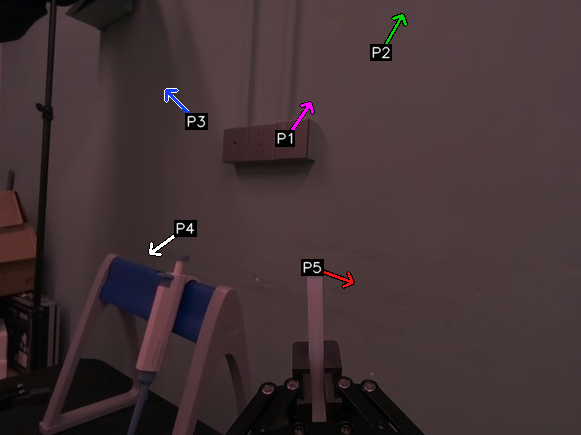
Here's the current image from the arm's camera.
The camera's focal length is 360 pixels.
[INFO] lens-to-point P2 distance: 682 mm.
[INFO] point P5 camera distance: 733 mm.
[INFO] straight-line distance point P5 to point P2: 531 mm.
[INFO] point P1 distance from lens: 802 mm.
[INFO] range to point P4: 1154 mm.
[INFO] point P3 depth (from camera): 1119 mm.
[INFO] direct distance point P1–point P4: 715 mm.
